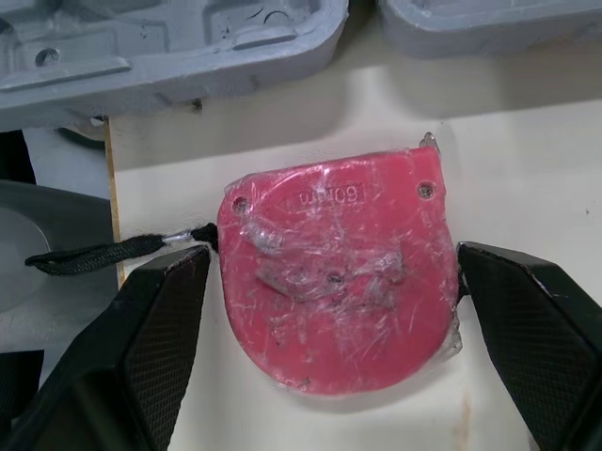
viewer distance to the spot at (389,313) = 8.7 centimetres
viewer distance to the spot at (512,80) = 10.2 centimetres
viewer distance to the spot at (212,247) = 10.9 centimetres
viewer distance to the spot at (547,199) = 10.1 centimetres
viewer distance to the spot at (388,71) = 10.5 centimetres
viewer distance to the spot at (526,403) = 7.3 centimetres
